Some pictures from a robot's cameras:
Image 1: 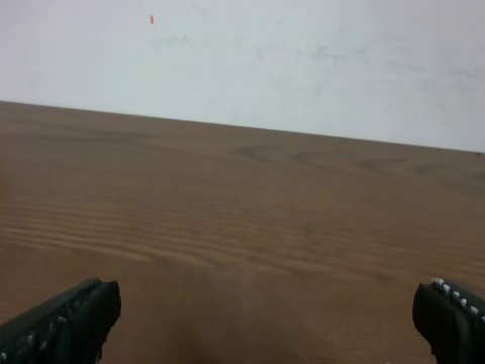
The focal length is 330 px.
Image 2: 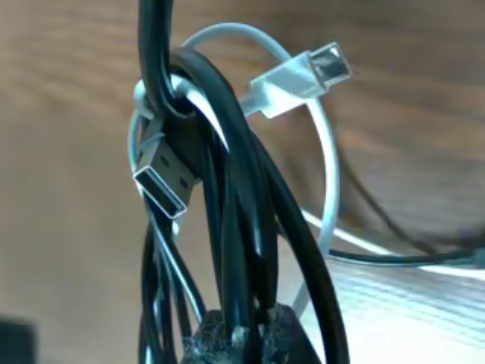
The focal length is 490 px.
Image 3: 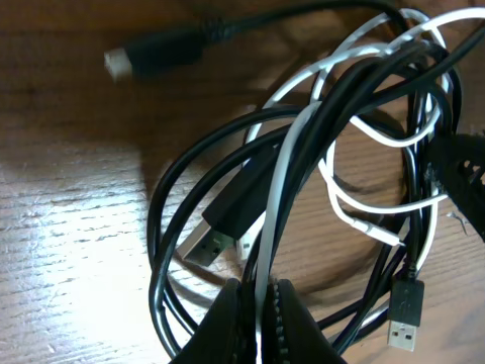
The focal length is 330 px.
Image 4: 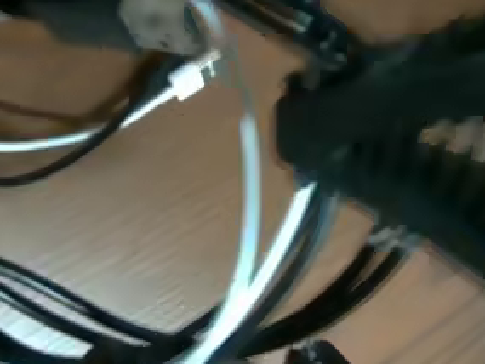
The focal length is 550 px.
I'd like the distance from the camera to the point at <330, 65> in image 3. 11.8 cm
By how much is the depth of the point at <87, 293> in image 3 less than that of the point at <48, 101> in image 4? 10.3 cm
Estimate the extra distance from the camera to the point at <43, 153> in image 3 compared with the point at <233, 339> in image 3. 3.9 cm
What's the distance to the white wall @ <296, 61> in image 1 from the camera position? 54.8 cm
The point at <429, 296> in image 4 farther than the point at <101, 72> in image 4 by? 11.2 cm
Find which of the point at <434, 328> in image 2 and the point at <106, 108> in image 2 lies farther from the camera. The point at <106, 108> in image 2
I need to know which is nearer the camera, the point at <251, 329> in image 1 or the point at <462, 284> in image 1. The point at <251, 329> in image 1
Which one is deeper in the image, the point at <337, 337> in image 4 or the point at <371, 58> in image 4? The point at <337, 337> in image 4
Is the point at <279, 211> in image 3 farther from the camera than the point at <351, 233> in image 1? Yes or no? No
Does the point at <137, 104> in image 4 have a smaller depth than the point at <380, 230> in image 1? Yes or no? Yes
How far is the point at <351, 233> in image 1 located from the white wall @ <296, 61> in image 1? 31.7 cm
